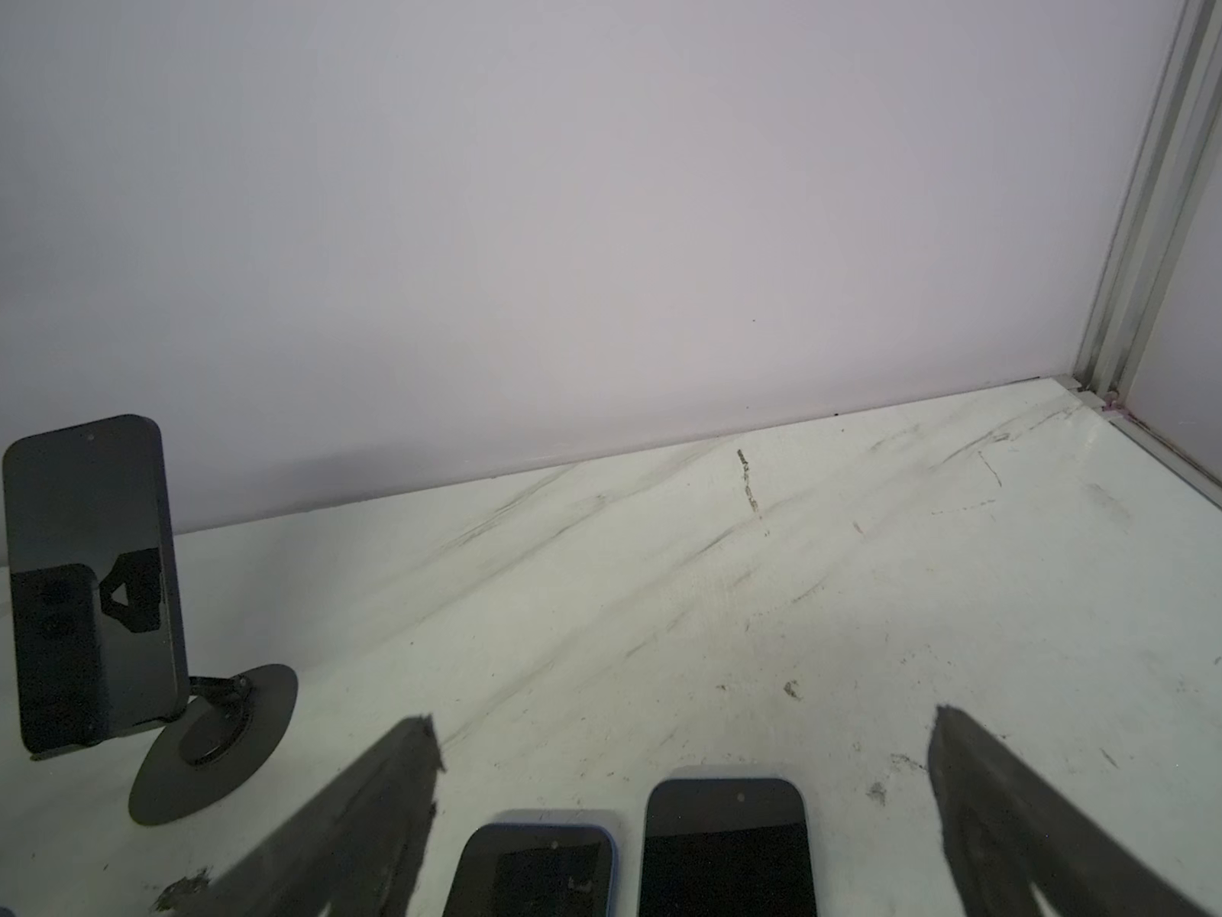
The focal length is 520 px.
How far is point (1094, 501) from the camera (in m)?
0.335
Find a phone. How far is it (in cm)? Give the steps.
Pixel: (726, 851)
Endpoints: (644, 847), (808, 847)
Size in pixels = 808 − 644 = 164 px
True size ≈ 6.8 cm
Distance from the camera = focal length × true size ÷ size in pixels = 520 × 6.8 ÷ 164 = 21.6 cm
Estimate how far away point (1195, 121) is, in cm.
34.3
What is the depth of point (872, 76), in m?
0.345
